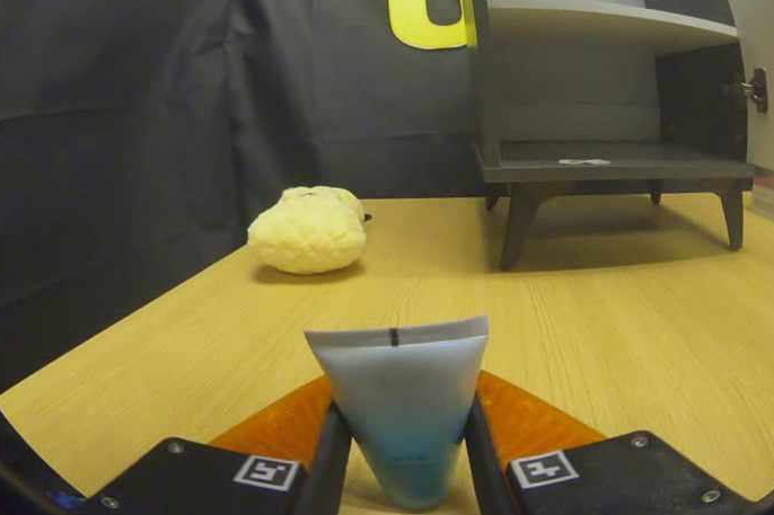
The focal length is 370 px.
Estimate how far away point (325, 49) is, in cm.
82.8
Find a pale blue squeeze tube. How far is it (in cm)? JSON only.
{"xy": [403, 407], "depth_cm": 9.6}
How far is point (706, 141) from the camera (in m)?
0.40
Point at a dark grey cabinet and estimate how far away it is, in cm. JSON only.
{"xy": [583, 19], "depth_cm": 32.1}
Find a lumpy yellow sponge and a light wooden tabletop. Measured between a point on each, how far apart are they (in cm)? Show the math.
Lumpy yellow sponge: at (308, 230), depth ≈ 36.9 cm
Light wooden tabletop: at (640, 334), depth ≈ 22.8 cm
Difference in the image plane ≈ 29.1 cm
Depth difference = 36.9 - 22.8 = 14.1 cm
Total distance = √(difference in the image plane² + depth difference²) = √(29.1² + 14.1²) = 32.3 cm
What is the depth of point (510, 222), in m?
0.37
